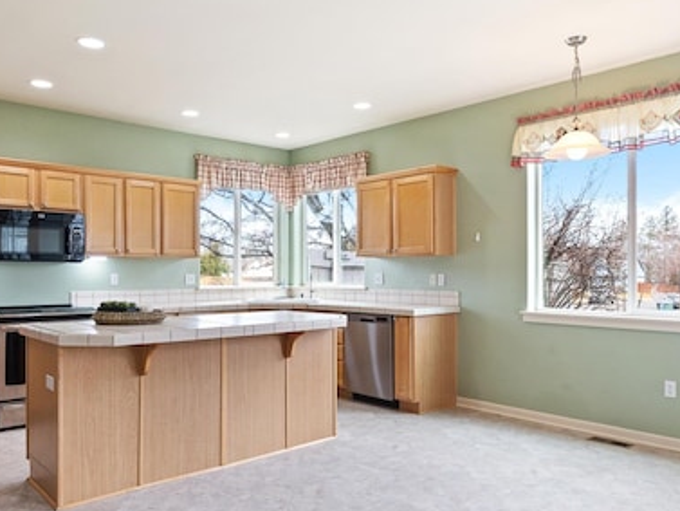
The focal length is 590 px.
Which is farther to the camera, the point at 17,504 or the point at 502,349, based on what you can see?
the point at 502,349

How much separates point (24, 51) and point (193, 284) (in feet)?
9.77

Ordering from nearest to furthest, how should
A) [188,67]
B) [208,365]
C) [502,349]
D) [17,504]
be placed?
[17,504] → [208,365] → [188,67] → [502,349]

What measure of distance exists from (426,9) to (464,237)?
2.44 m

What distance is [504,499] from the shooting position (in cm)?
319

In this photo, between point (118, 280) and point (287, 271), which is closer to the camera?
point (118, 280)

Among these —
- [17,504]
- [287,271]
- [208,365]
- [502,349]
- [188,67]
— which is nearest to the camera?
[17,504]

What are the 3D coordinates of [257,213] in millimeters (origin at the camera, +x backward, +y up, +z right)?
(-7111, 494, -1006)

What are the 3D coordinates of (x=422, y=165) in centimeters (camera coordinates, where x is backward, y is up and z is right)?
(-584, 87, 79)

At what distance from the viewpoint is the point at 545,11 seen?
11.6ft

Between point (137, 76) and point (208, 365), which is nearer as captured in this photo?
point (208, 365)

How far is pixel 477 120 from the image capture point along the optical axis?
541cm

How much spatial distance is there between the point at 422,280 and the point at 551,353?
1.44 m

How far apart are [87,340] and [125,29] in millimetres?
1985

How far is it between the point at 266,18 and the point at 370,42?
2.49ft

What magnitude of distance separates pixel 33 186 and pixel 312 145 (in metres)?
3.18

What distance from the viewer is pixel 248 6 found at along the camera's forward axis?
338 cm

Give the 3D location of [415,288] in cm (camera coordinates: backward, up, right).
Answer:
(-593, -33, 74)

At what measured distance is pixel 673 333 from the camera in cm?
419

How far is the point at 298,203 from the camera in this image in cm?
722

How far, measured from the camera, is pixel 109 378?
3.13m

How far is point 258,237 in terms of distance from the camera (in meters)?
7.11

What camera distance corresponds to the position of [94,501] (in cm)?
304
